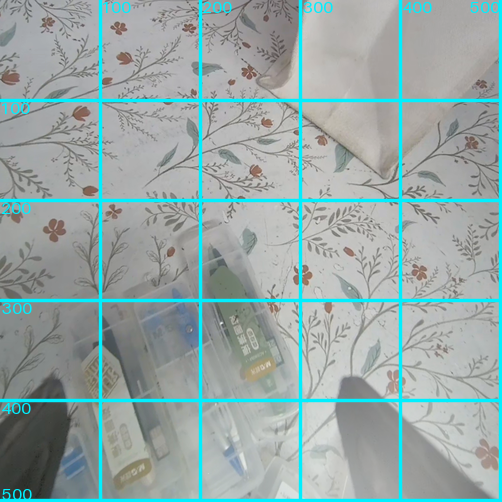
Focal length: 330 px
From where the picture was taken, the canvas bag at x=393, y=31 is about 0.24 metres away.
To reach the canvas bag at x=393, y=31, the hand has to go right.
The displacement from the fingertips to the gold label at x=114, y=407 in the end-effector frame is 0.06 metres left, 0.10 metres down and 0.06 metres forward.
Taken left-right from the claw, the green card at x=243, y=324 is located 0.02 metres right.
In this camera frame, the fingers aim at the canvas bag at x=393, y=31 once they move up.
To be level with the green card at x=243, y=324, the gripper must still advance 0.11 metres.
